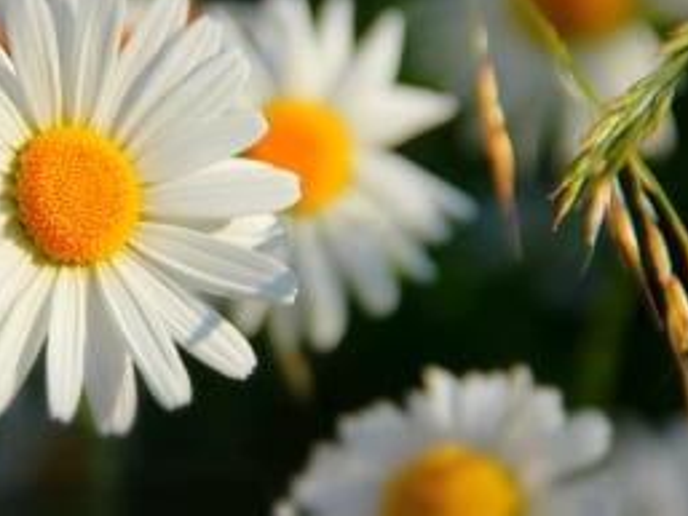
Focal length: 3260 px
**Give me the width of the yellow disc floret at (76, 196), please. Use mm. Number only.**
12

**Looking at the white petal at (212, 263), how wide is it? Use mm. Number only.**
5

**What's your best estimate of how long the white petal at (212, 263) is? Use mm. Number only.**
17

